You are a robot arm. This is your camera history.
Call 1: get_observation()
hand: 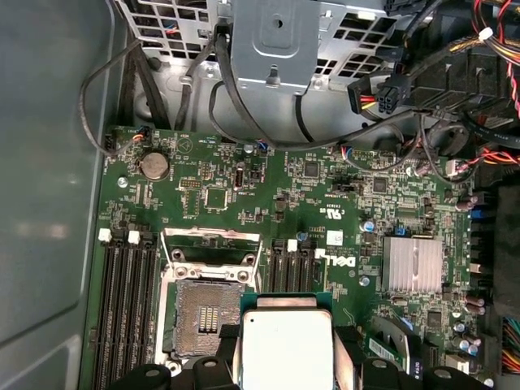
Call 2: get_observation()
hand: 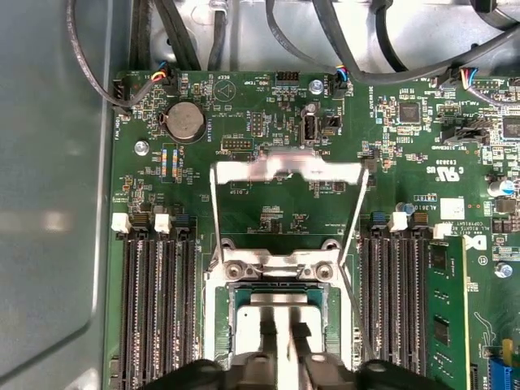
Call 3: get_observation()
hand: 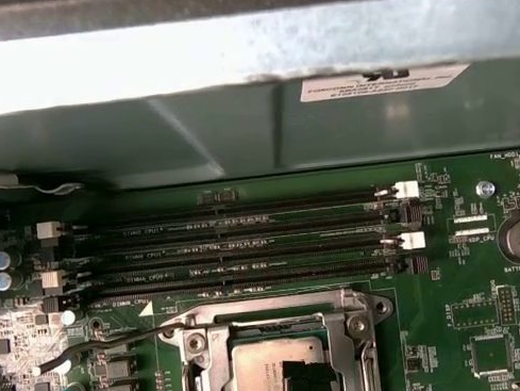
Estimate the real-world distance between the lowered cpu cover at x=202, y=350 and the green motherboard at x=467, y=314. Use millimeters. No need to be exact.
about 116mm
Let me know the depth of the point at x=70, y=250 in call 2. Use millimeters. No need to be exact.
about 142mm
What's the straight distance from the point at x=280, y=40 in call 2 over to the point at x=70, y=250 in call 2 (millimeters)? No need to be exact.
about 128mm
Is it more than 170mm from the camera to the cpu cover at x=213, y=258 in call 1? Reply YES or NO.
YES
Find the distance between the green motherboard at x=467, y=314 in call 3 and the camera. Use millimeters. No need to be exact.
about 180mm
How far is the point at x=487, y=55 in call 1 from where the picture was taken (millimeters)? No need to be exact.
about 199mm
